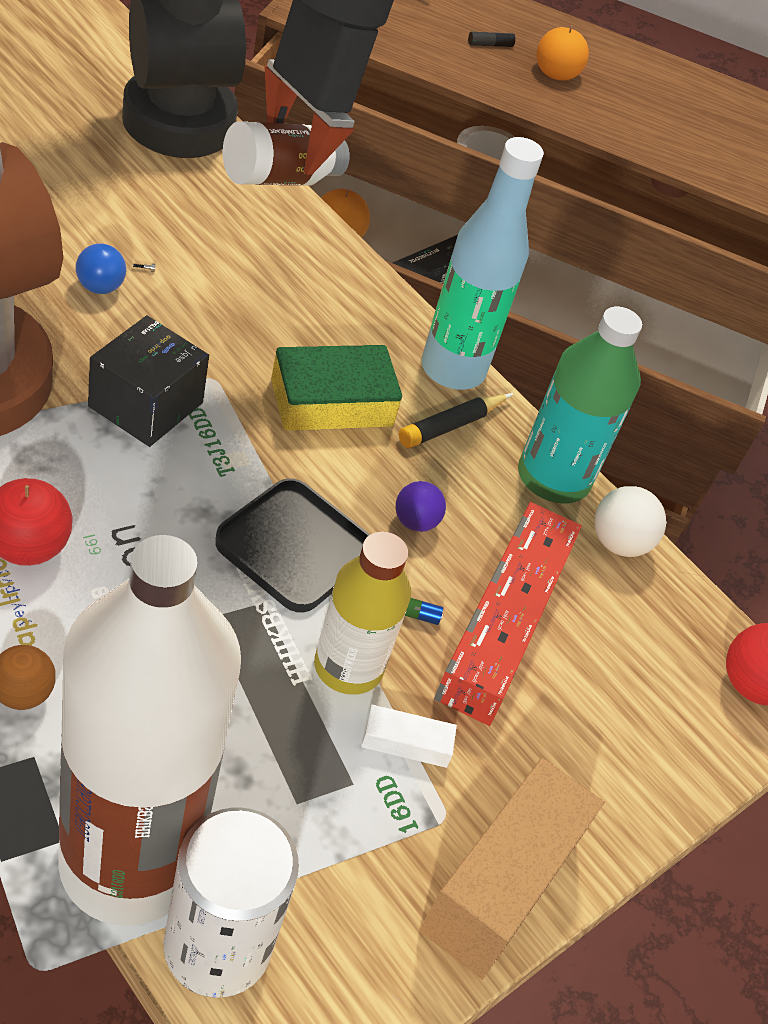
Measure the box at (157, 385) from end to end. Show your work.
Physical size ≈ 9.1 cm
Edge pixels: (101, 348), (193, 410)
Apparent size = sqrt((193 - 101)^2 + (410 - 348)^2) = 111 px
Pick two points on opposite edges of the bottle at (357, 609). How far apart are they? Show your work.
Physical size ≈ 5.0 cm
Edge pixels: (330, 601), (401, 624)
Apparent size = sqrt((401 - 330)^2 + (624 - 601)^2) = 75 px
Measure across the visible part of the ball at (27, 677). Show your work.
Physical size ≈ 4.1 cm
Edge pixels: (27, 708), (28, 645)
Apparent size = sqrt((28 - 27)^2 + (708 - 645)^2) = 63 px
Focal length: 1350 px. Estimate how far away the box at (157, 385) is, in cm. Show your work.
Distance = focal length * physical size / apparent size = 1350 * 9.1 / 111 = 110.7 cm
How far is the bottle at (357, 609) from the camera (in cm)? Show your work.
Distance = focal length * physical size / apparent size = 1350 * 5.0 / 75 = 90.0 cm
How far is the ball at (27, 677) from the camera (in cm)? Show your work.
Distance = focal length * physical size / apparent size = 1350 * 4.1 / 63 = 87.9 cm
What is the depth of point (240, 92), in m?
1.824
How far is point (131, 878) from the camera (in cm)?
77.3
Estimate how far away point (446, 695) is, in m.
0.962
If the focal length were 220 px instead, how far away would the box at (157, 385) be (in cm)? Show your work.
Distance = focal length * physical size / apparent size = 220 * 9.1 / 111 = 18.0 cm
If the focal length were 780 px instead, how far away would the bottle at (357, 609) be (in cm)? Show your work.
Distance = focal length * physical size / apparent size = 780 * 5.0 / 75 = 52.0 cm
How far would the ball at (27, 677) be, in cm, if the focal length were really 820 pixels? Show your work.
Distance = focal length * physical size / apparent size = 820 * 4.1 / 63 = 53.4 cm
